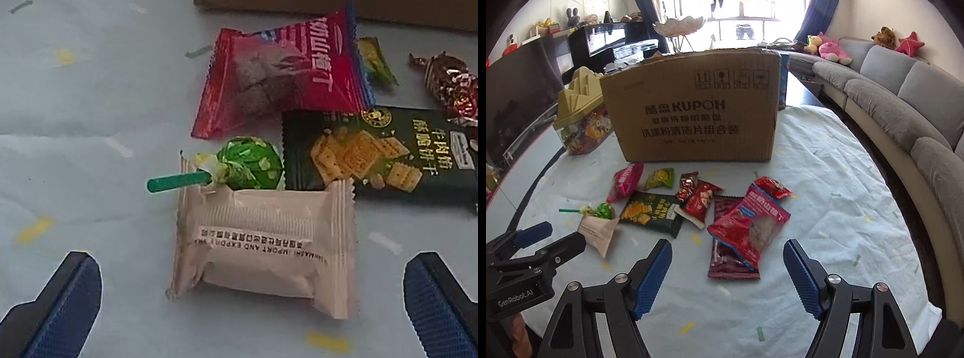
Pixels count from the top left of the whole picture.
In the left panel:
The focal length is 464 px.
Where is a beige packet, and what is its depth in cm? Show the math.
Location: (266, 249)
Edge pixels: (175, 248), (355, 248)
Apparent size = 355 - 175 = 180 px
Physical size: about 5.9 cm
Distance from the camera = focal length * physical size / apparent size = 464 * 5.9 / 180 = 15.2 cm
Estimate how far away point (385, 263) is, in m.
0.165
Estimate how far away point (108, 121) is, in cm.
19.1
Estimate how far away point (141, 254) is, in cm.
15.6
